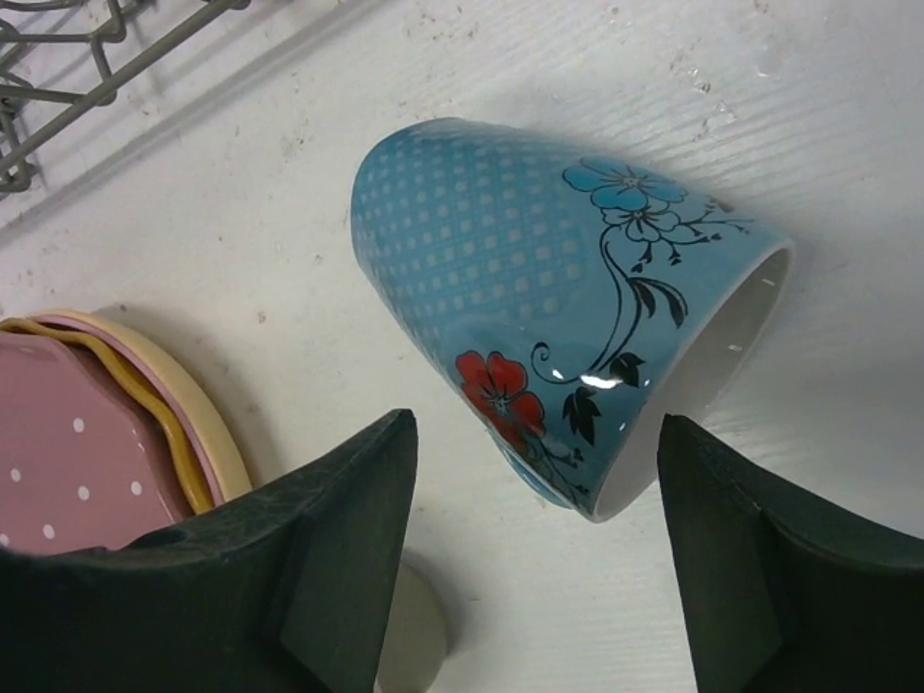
Q: Is my end effector aligned on the blue flowered mug located at (576, 282) inside 2 centimeters? Write 1 for yes and 0 for no.
A: 0
Q: does the pink plate located at (57, 475) fall within 12 centimeters of gripper tips
Write 1 for yes and 0 for no.
A: 0
Q: Estimate depth: the blue flowered mug located at (576, 282). (in cm) No need to be exact. Just the number.
A: 13
